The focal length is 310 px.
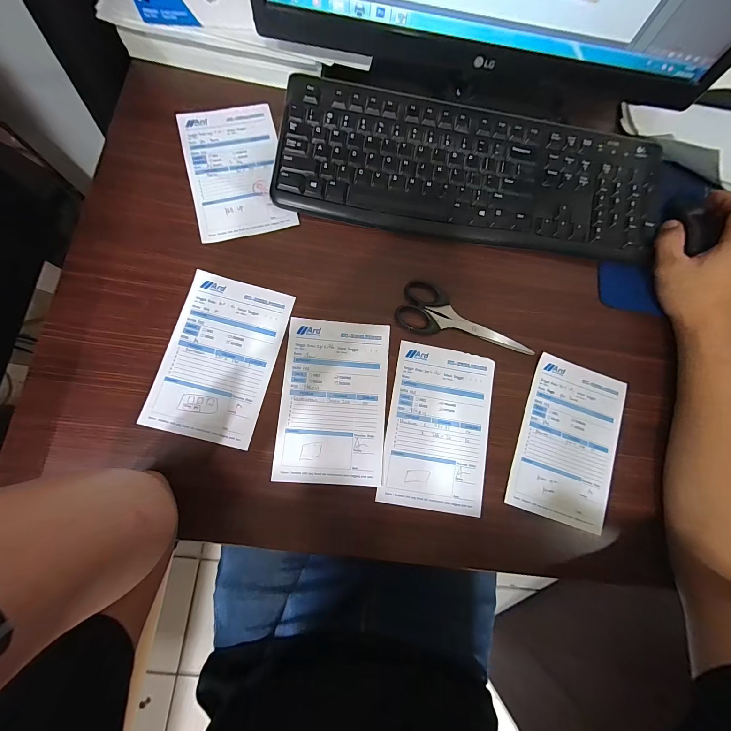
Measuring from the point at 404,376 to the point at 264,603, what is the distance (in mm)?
357

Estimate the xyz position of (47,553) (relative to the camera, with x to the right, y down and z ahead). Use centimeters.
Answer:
(-9.5, 5.6, 9.2)

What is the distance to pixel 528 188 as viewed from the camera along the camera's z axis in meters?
0.35

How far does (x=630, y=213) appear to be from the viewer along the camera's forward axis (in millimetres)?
352

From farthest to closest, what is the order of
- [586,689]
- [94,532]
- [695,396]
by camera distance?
[586,689], [695,396], [94,532]

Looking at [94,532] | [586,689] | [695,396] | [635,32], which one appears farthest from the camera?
[586,689]

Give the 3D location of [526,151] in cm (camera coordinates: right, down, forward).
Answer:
(18.1, -24.2, 34.9)

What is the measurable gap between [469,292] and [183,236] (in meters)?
0.32

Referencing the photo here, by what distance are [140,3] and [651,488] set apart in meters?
0.72

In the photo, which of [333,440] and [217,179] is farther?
[217,179]

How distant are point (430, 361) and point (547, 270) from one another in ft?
0.58

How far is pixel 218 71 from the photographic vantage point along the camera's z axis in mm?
368

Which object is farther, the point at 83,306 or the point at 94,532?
the point at 83,306

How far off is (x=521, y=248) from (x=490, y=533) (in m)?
0.36

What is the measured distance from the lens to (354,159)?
1.107 feet

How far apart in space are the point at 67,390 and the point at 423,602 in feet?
1.56

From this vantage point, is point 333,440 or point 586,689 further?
point 586,689

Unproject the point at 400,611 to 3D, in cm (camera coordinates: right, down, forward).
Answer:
(4.6, 32.2, 40.5)

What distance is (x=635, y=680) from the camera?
25.53 inches

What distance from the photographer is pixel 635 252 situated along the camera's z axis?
1.156 feet

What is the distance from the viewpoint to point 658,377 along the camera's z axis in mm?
344

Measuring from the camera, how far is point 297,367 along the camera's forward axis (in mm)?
316

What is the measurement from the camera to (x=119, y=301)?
313 millimetres
